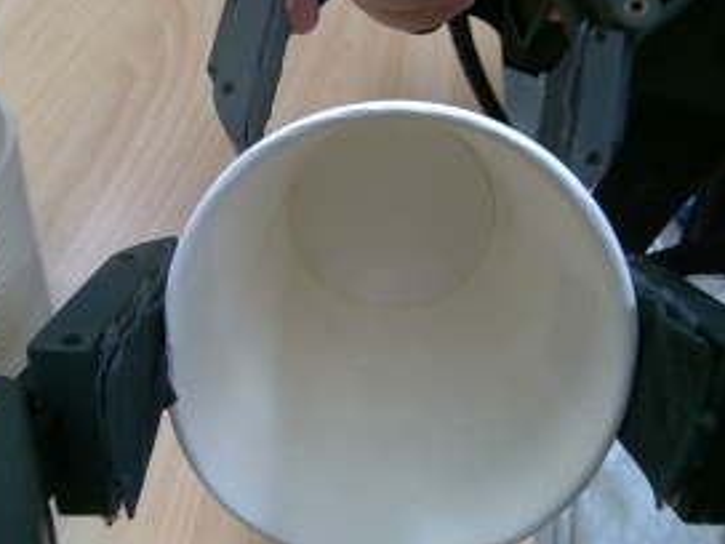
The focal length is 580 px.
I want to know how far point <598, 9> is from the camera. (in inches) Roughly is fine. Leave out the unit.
6

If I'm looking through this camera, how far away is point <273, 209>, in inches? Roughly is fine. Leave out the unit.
5

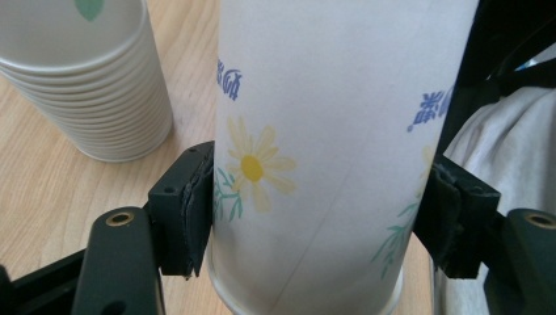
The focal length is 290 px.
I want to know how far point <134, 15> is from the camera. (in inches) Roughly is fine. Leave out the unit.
5

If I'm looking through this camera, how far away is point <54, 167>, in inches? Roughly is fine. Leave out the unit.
8

